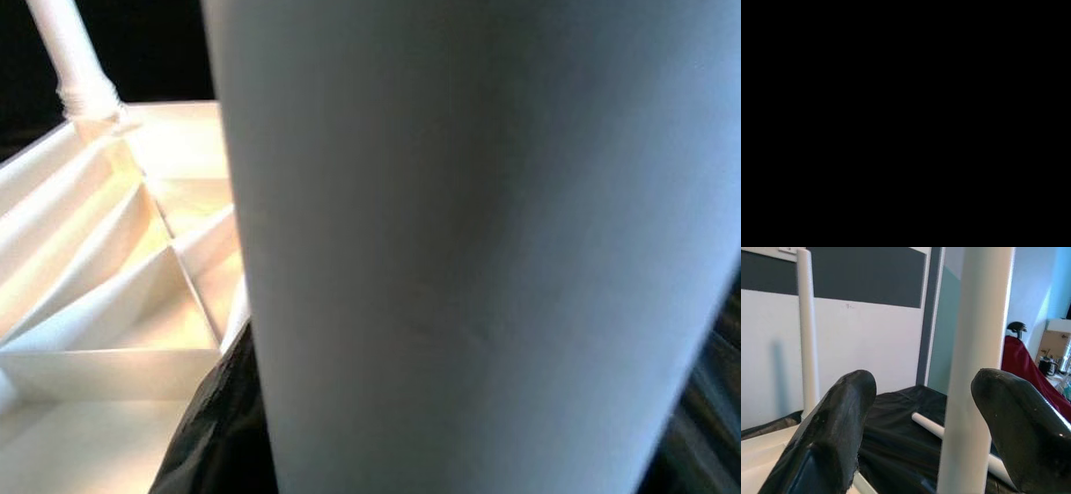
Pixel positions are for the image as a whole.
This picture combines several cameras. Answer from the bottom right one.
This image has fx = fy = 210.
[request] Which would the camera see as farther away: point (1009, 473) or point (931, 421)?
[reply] point (931, 421)
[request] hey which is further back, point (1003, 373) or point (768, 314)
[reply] point (768, 314)
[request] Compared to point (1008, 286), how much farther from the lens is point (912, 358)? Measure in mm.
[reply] 817 millimeters
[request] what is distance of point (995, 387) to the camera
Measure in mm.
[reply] 82 millimeters
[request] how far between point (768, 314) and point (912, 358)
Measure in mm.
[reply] 569 millimeters
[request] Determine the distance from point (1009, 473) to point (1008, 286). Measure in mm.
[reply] 104 millimeters
